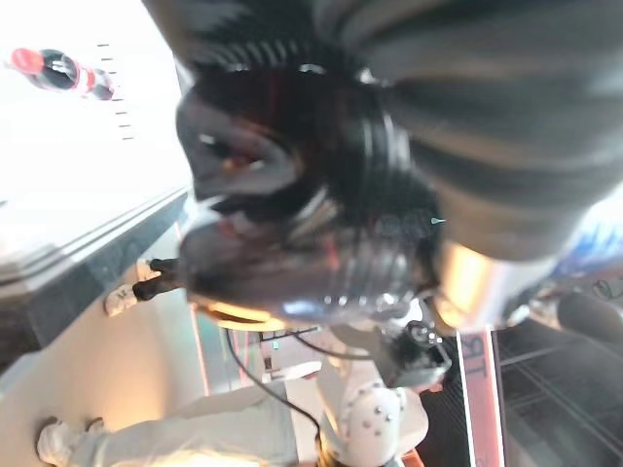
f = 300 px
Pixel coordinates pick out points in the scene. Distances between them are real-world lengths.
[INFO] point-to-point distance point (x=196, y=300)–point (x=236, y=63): 8.3 centimeters.
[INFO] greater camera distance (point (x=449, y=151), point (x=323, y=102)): Point (x=323, y=102).
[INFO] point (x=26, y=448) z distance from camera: 87.1 centimeters.
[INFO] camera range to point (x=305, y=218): 11.5 centimeters.
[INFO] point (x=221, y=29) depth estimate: 7.4 centimeters.
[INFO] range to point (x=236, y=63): 8.4 centimeters.
